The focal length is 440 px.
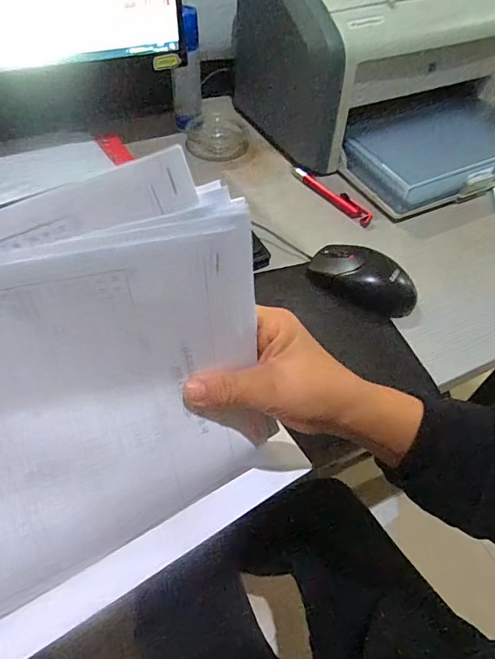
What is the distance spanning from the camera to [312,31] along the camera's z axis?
18.91 inches

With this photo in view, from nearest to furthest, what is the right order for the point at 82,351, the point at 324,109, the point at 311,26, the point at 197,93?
the point at 82,351, the point at 311,26, the point at 324,109, the point at 197,93

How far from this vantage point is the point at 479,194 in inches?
23.42

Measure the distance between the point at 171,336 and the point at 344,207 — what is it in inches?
14.35

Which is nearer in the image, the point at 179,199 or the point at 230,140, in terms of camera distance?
the point at 179,199

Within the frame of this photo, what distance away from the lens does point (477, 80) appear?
24.45 inches

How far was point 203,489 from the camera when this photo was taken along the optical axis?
29.7 cm

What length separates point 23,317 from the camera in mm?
215

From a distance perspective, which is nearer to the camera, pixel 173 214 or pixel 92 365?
pixel 173 214

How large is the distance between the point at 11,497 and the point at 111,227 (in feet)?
0.54

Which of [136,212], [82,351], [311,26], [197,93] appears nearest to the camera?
[136,212]

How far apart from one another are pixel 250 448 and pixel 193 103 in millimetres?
498

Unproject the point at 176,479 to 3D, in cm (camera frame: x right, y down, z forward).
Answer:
(-4.6, 9.7, 28.6)

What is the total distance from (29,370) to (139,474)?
0.10 meters

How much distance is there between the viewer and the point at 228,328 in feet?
0.84

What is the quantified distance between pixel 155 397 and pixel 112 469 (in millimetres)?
51

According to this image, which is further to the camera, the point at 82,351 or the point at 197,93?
the point at 197,93

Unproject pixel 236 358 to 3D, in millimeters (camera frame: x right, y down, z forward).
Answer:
(-6, 17, 267)

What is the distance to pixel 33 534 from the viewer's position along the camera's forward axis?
25.9 centimetres

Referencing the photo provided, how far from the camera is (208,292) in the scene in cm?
24.0

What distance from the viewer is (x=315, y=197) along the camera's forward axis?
1.824ft

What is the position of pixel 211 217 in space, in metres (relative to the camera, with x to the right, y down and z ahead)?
(-0.017, -0.054, 0.215)

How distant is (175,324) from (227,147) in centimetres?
43.3
